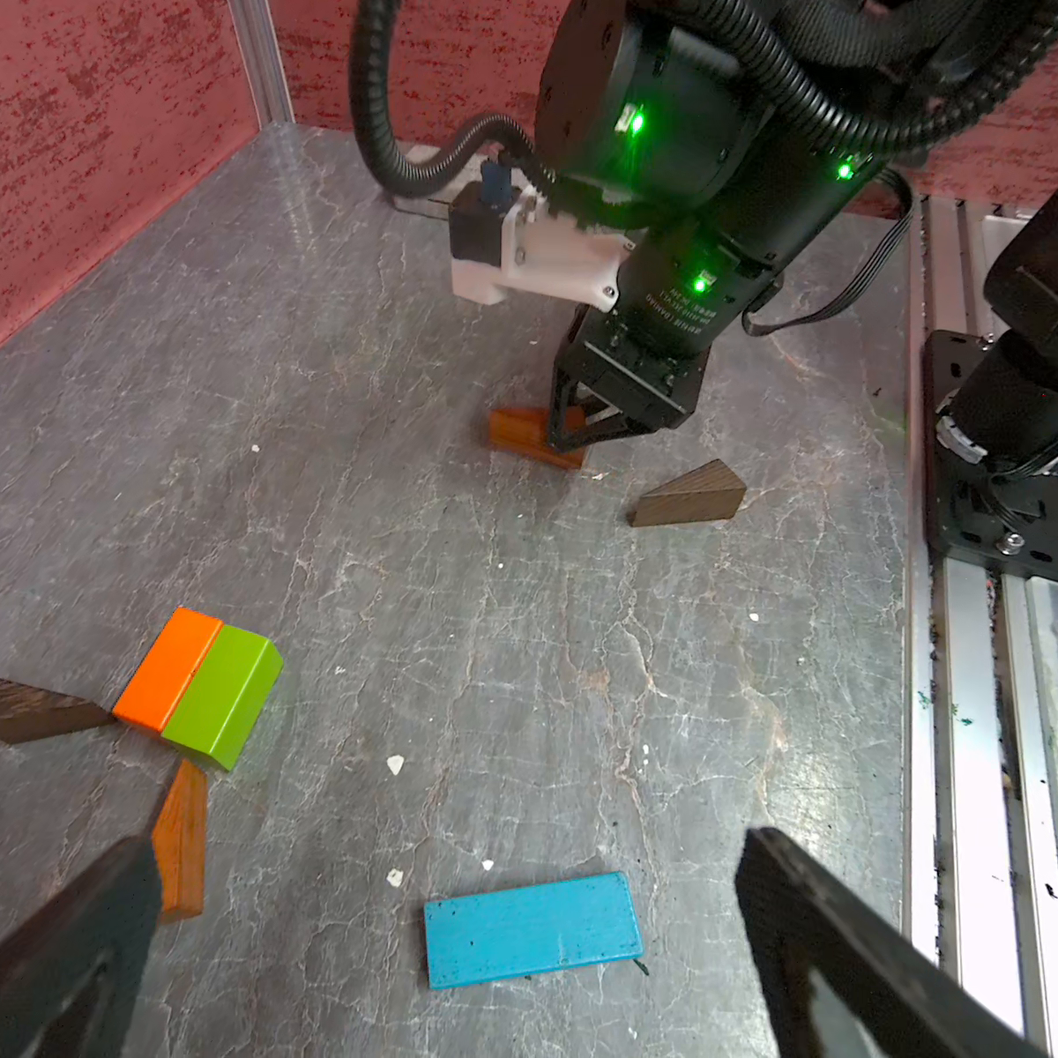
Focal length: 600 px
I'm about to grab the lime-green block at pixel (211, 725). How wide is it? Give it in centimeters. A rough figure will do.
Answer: Approx. 4 centimeters
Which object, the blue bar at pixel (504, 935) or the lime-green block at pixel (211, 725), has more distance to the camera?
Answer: The lime-green block
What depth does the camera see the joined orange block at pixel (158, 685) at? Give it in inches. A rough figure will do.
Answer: Approx. 12 inches
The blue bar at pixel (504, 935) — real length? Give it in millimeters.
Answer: Approx. 89 millimeters
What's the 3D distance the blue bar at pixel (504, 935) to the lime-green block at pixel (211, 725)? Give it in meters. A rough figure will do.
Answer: Approx. 0.16 meters
